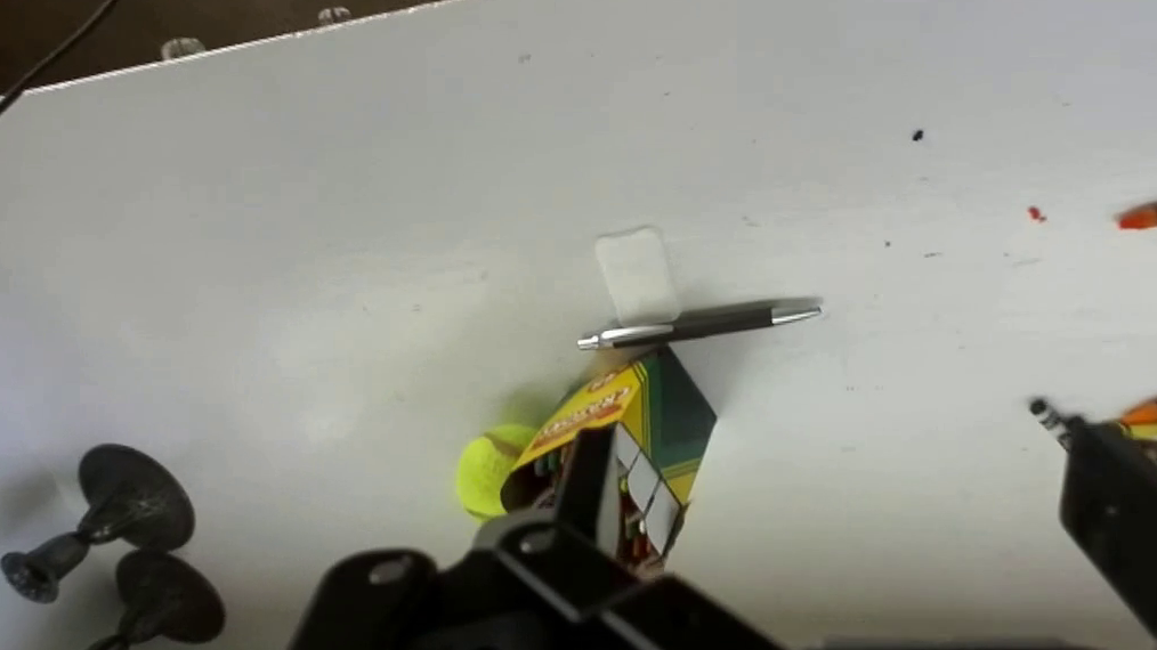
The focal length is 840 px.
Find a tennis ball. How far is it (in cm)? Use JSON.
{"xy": [492, 452], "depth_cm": 46.7}
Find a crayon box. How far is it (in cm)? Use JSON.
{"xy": [639, 400], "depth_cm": 40.0}
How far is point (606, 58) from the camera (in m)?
0.398
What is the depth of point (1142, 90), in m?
0.354
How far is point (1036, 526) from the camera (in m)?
0.461
